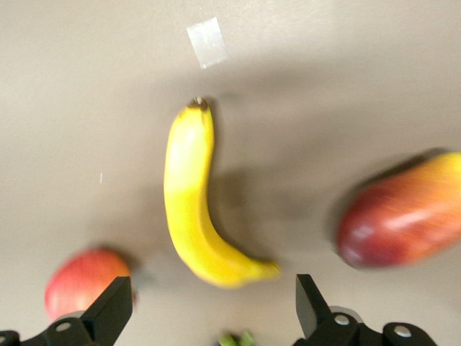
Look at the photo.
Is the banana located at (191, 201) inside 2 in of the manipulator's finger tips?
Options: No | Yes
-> No
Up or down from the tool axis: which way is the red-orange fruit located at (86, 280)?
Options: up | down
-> down
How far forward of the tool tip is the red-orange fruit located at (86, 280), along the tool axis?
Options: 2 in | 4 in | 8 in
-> 4 in
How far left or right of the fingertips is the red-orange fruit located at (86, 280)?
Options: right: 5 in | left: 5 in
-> left: 5 in
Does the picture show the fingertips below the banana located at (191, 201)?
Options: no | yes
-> yes
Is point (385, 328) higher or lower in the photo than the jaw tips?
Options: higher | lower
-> lower
